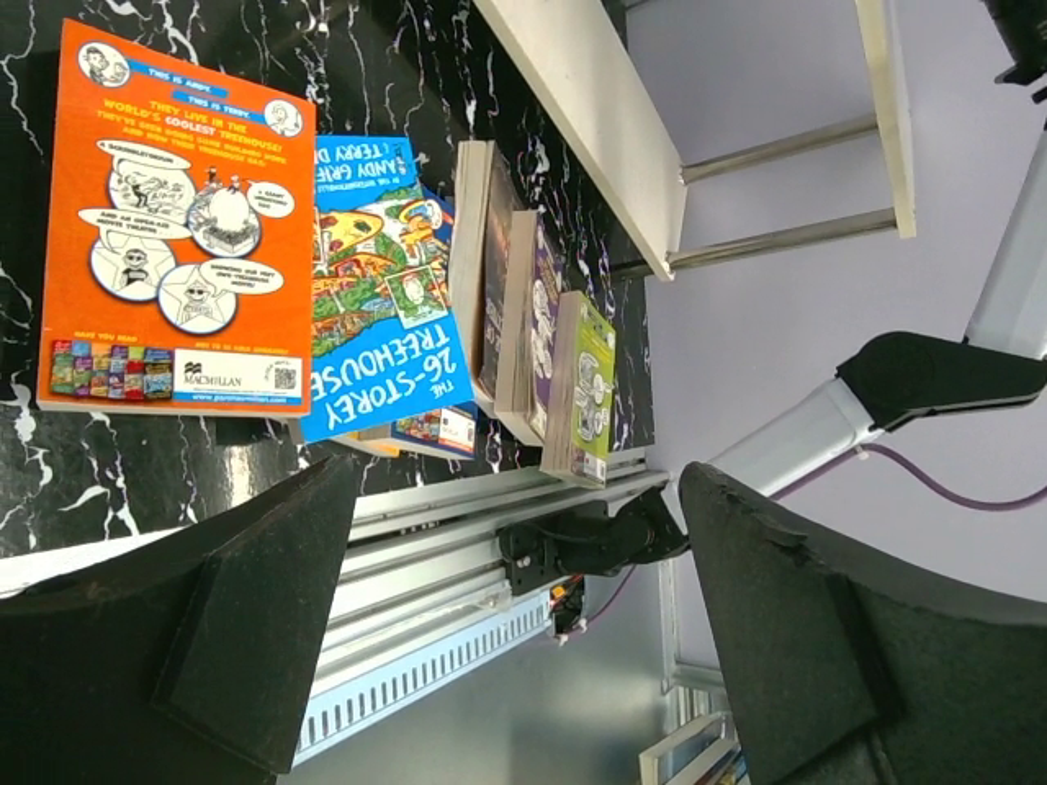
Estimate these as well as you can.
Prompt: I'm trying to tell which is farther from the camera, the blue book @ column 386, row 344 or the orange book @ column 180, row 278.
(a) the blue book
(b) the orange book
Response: a

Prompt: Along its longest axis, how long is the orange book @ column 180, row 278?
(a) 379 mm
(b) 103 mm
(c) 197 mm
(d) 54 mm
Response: c

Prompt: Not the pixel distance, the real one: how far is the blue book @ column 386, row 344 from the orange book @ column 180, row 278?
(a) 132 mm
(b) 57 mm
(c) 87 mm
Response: a

